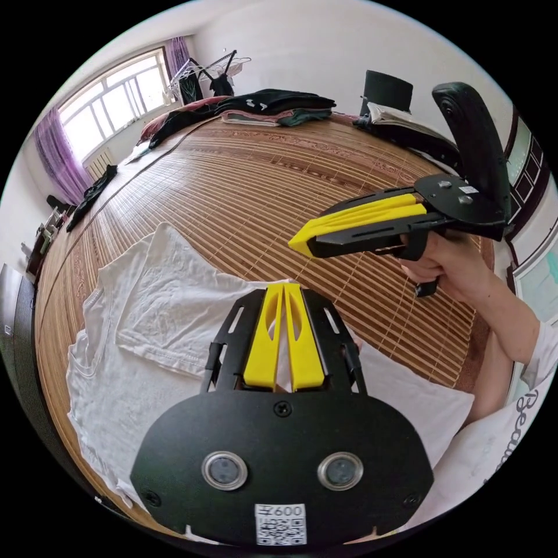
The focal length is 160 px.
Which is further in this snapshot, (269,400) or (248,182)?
(248,182)

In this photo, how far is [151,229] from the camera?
0.28 meters

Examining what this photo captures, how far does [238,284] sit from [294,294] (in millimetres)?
128

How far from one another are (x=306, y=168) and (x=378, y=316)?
33.3 cm

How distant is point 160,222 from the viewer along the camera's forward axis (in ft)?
0.93

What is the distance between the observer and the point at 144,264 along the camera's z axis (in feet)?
0.81

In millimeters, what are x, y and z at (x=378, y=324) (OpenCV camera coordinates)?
(123, 51, 187)

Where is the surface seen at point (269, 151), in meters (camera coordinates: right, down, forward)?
(-0.032, -0.352, 0.352)

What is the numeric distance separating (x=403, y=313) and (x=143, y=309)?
15.56 inches

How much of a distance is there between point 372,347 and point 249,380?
176 mm

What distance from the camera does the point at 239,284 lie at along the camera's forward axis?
21.9 cm

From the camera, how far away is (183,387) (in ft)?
0.56

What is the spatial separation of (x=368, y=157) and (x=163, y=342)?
58.6 cm

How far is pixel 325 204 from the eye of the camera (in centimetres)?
26.8

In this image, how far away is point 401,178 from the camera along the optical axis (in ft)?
0.93

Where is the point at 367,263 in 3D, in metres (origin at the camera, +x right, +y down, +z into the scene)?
(0.124, -0.032, 0.220)

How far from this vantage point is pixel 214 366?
0.07 metres

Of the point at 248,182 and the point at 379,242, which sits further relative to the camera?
the point at 248,182

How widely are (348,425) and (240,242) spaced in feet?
0.83

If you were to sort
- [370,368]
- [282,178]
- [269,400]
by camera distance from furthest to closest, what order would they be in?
1. [282,178]
2. [370,368]
3. [269,400]

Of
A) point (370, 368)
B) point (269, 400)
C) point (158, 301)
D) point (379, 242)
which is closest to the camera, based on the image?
point (269, 400)

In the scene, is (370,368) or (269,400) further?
(370,368)

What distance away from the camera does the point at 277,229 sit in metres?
0.25
